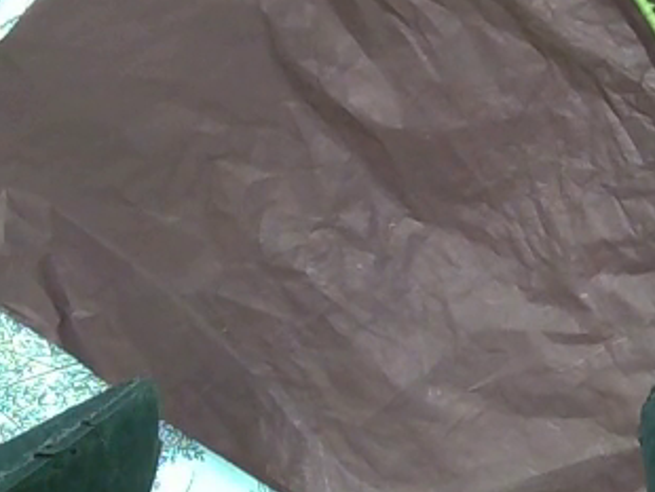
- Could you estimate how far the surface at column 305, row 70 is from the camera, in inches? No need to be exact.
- Close to 15 in.
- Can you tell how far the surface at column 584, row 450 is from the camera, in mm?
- Roughly 355 mm.
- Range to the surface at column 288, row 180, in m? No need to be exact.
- Somewhere near 0.36 m.
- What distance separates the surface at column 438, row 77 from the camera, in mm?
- It's roughly 385 mm from the lens.
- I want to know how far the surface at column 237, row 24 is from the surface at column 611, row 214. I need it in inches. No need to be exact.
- Somewhere around 8 in.
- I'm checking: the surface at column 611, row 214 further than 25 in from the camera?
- no
